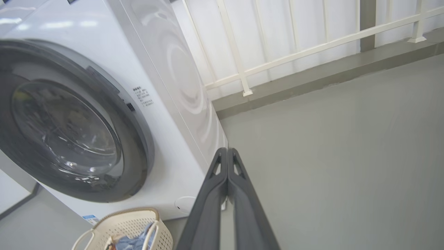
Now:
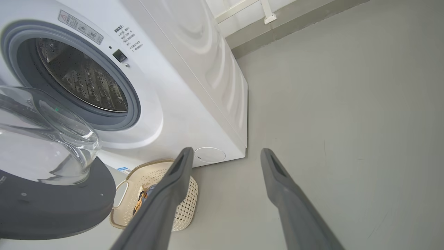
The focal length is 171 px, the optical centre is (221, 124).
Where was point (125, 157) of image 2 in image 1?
[96, 205]
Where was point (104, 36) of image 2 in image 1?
[121, 91]
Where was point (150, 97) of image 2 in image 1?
hidden
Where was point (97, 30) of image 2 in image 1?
[116, 86]
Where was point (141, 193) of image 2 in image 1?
[109, 245]
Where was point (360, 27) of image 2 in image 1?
[316, 107]
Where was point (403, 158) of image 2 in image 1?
[357, 214]
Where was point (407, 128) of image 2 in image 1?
[357, 188]
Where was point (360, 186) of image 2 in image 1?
[326, 240]
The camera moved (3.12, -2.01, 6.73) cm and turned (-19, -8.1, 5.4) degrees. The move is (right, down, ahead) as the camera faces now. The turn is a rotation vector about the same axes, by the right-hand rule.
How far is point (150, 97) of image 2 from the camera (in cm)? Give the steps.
In image 1: hidden, so can't triangulate
Depth by eye: about 41.5 cm
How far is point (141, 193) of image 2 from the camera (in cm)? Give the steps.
In image 1: (109, 245)
Lens distortion: too large to triangulate
Depth by eye: about 55.9 cm
